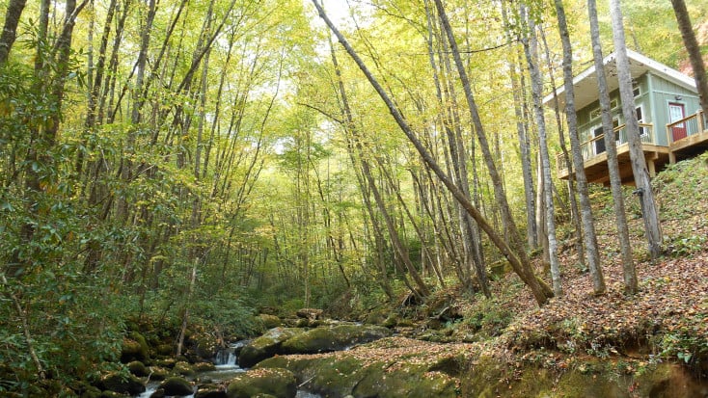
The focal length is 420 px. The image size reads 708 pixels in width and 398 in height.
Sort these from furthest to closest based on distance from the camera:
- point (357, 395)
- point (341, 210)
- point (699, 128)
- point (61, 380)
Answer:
1. point (341, 210)
2. point (699, 128)
3. point (357, 395)
4. point (61, 380)

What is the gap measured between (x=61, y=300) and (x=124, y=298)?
3467mm

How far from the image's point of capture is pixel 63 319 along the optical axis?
13.0ft

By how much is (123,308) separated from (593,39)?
905 cm

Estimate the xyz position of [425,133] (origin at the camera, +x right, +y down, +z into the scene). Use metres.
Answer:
(1.83, -1.67, 10.73)

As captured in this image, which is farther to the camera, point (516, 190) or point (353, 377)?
point (516, 190)

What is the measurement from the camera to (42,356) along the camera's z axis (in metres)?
4.16

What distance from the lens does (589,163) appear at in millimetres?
14391

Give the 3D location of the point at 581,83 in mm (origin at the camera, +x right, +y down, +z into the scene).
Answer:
(8057, -4106, 14938)

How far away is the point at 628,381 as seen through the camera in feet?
13.8

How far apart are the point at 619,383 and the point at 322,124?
1449 centimetres

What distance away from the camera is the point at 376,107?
11.7 metres

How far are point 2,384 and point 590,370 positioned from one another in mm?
5960

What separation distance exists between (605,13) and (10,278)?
78.9ft

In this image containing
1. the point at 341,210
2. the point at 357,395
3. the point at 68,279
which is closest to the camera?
the point at 68,279

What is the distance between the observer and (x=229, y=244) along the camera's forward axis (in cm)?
1536

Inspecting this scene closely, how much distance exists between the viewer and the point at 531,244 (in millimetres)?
14562

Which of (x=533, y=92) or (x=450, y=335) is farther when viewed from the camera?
(x=450, y=335)

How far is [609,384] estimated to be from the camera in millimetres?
4316

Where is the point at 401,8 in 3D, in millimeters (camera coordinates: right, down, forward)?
(991, -3965, 8742)

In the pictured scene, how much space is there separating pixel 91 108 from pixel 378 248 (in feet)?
37.3

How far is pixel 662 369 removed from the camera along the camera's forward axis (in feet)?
13.3
